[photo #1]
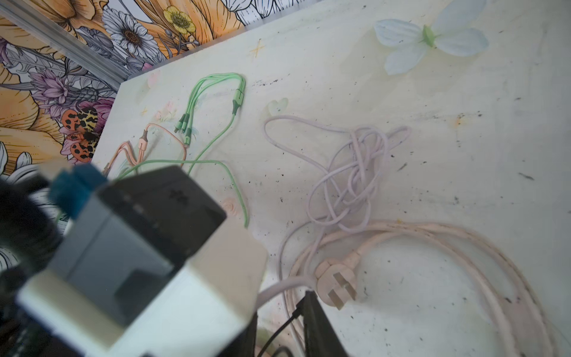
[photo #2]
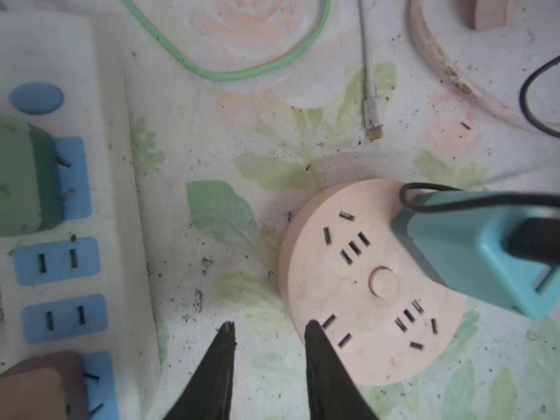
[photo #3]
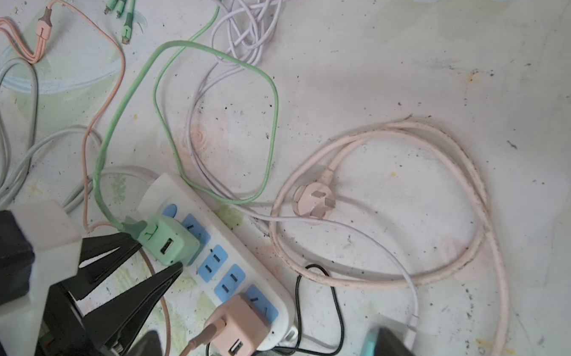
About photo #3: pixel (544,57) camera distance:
25 centimetres
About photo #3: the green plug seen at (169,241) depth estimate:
23 centimetres
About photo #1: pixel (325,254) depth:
21 centimetres
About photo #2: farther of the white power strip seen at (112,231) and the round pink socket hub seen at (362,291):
the round pink socket hub
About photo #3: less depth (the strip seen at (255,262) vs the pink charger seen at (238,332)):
the pink charger
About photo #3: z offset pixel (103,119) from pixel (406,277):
11 centimetres
